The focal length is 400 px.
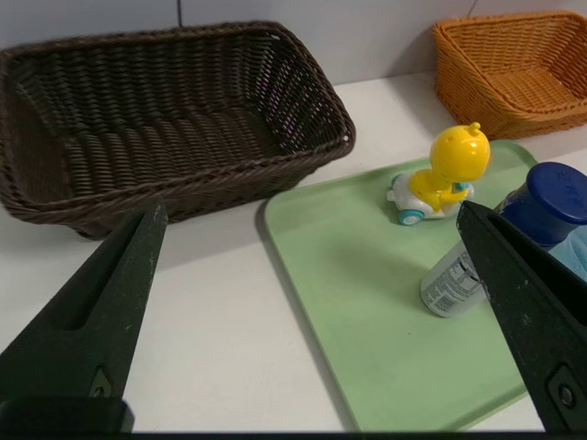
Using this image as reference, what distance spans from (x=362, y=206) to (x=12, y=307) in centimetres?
35.5

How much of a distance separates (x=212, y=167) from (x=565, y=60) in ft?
1.970

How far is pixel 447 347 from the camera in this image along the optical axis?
372mm

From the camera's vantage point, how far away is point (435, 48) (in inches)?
23.40

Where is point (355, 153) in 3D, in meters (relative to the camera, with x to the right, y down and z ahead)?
(0.077, -0.084, 0.501)

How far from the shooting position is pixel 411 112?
22.26 inches

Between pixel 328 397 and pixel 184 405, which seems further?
pixel 328 397

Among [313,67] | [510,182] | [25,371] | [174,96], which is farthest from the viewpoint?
[510,182]

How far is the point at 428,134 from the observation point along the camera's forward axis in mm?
543

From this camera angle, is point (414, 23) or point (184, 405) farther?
point (414, 23)

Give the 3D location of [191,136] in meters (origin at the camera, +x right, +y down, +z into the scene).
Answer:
(-0.120, -0.097, 0.455)

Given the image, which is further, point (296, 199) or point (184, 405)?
point (296, 199)

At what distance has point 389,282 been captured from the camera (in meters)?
0.401

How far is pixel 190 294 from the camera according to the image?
1.186 ft

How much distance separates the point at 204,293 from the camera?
0.365m

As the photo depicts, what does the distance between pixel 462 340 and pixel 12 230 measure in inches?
17.48

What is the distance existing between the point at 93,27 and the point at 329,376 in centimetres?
39.4

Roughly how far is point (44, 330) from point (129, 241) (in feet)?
0.102

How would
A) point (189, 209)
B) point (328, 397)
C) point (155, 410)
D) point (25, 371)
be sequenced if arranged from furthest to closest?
1. point (189, 209)
2. point (328, 397)
3. point (155, 410)
4. point (25, 371)

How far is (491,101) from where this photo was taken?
1.569ft

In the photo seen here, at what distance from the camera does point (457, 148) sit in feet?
1.198

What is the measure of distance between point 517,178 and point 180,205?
1.396 feet

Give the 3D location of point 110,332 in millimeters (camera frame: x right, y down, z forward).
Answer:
(-37, 23, 79)
